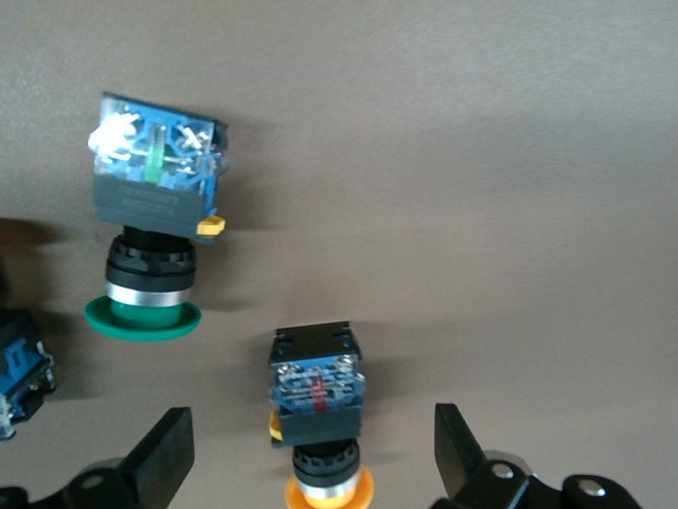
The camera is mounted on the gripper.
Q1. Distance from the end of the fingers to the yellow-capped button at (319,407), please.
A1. 0.7 centimetres.

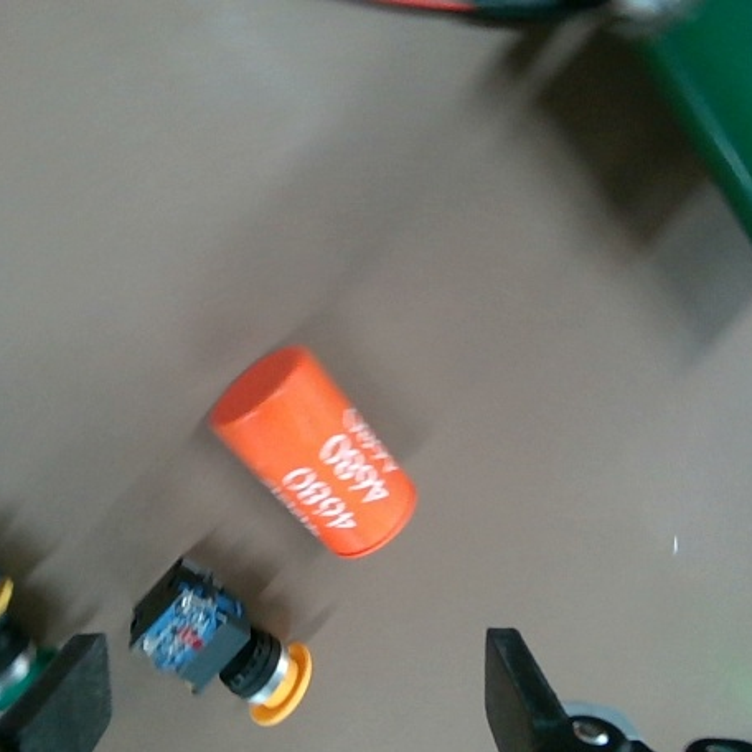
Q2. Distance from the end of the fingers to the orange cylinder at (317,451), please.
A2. 8.6 centimetres.

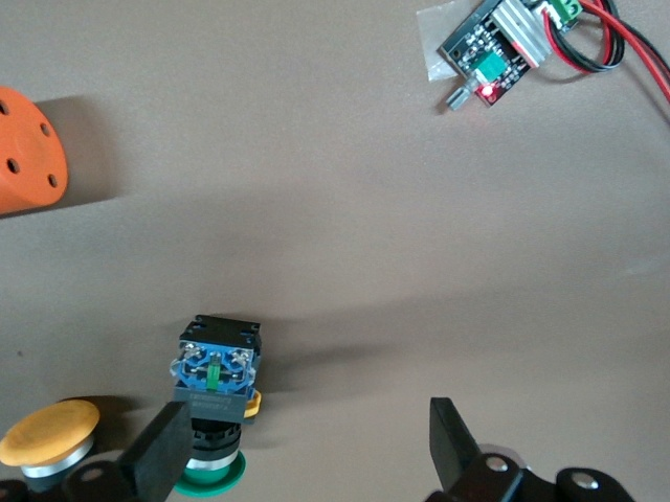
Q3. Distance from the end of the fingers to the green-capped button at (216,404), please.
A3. 4.9 centimetres.

